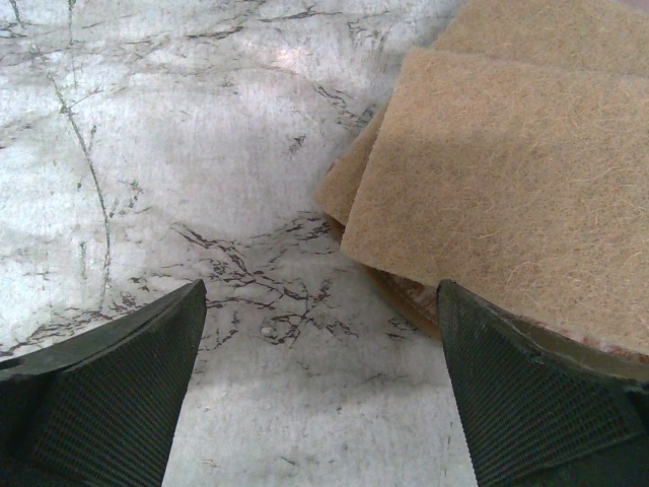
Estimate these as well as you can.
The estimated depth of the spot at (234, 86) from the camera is 8 inches.
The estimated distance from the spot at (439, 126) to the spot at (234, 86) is 4 inches.
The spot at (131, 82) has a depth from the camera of 8 inches.
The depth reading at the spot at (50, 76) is 8 inches.
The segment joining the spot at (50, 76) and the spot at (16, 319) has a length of 5 inches.
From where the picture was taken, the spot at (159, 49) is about 8 inches away.
